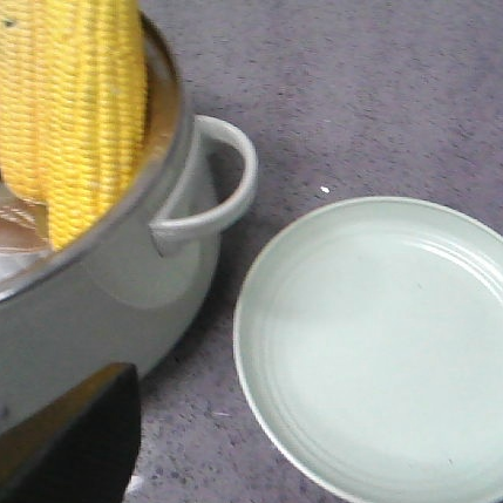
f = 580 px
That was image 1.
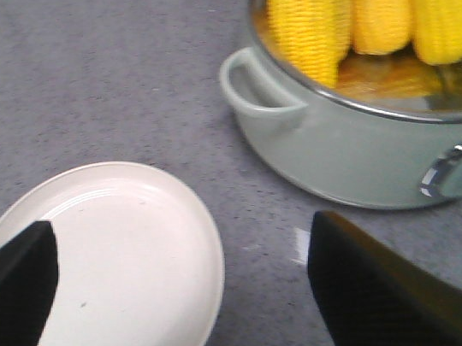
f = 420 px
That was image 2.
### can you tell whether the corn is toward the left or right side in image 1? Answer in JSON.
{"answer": "left"}

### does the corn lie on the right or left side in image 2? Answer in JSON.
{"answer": "right"}

